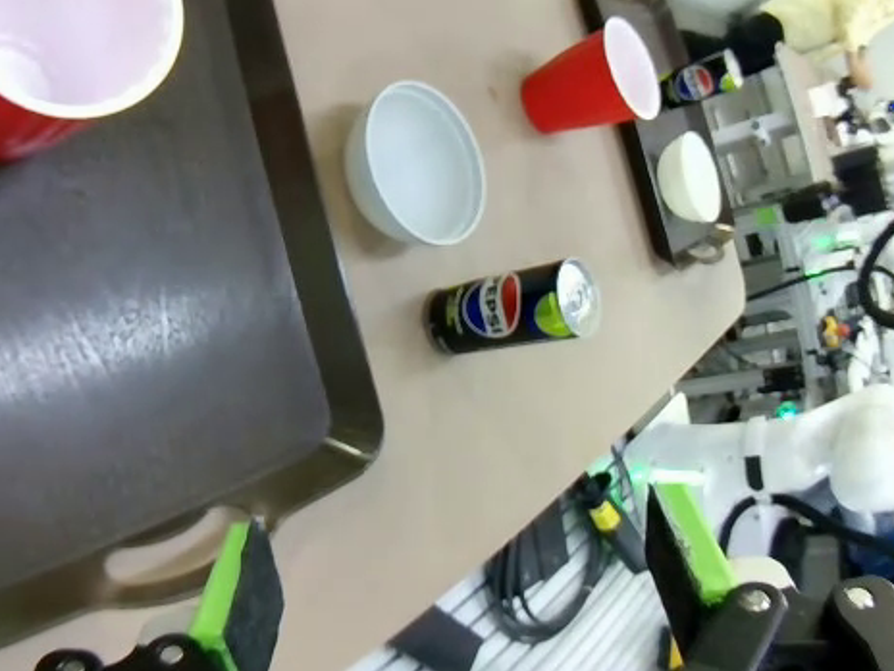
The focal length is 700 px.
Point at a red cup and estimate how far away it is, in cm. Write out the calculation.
Pixel: (600, 83)
Endpoints: (565, 50), (615, 123)
Span in the image = sqrt((615 - 565)^2 + (123 - 50)^2) = 88 px
True span: about 8.1 cm
Depth = focal length * true span / span in the image = 700 * 8.1 / 88 = 64.4 cm
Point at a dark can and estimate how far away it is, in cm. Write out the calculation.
Pixel: (548, 301)
Endpoints: (508, 275), (517, 343)
Span in the image = sqrt((517 - 508)^2 + (343 - 275)^2) = 69 px
True span: about 4.6 cm
Depth = focal length * true span / span in the image = 700 * 4.6 / 69 = 46.7 cm
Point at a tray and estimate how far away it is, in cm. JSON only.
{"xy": [93, 340], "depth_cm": 32.8}
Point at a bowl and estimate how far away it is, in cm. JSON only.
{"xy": [415, 170], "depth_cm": 49.4}
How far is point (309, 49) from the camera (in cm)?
46.9
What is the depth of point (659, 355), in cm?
79.0
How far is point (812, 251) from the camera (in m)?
2.042
